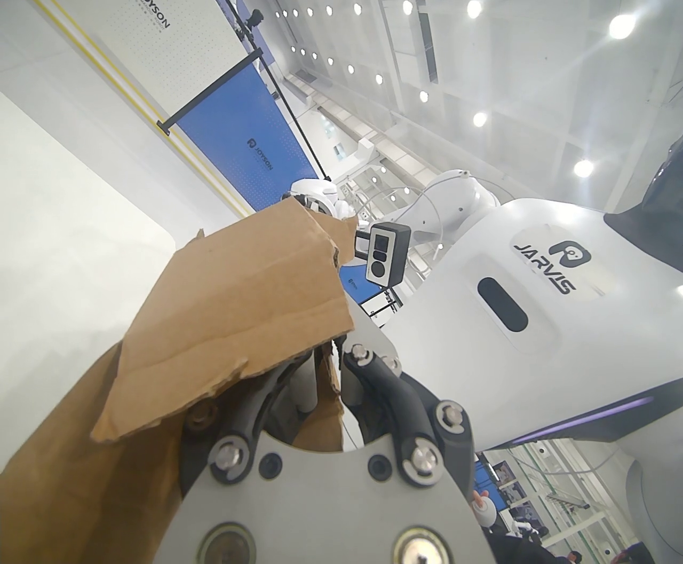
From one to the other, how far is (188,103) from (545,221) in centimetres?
300.1

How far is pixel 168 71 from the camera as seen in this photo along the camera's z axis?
2075 millimetres

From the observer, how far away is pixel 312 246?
0.09 metres

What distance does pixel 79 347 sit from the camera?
11.23 inches

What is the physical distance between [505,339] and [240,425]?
0.29 m

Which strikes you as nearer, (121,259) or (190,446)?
(190,446)

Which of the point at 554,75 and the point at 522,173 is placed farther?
the point at 522,173

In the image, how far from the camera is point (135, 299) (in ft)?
1.31

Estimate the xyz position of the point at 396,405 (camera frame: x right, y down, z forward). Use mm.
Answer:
(20, 34, 72)

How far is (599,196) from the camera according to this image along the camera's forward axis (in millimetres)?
3323

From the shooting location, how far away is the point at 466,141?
15.228 ft

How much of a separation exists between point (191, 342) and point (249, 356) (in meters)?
0.02

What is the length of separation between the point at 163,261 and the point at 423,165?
6.41 metres

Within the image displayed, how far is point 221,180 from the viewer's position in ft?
9.36

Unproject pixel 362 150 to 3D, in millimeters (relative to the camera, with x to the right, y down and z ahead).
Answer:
(889, -3390, 6331)

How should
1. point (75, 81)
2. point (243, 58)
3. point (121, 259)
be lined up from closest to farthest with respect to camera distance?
point (121, 259) → point (75, 81) → point (243, 58)

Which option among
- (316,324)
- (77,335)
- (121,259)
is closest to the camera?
(316,324)

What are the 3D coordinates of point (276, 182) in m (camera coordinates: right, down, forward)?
(-0.605, -1.249, 3.074)

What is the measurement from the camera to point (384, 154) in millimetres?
6145

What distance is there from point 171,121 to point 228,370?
10.209 ft

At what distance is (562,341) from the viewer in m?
0.22

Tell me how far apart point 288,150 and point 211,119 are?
82.5cm

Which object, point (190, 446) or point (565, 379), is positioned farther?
point (565, 379)
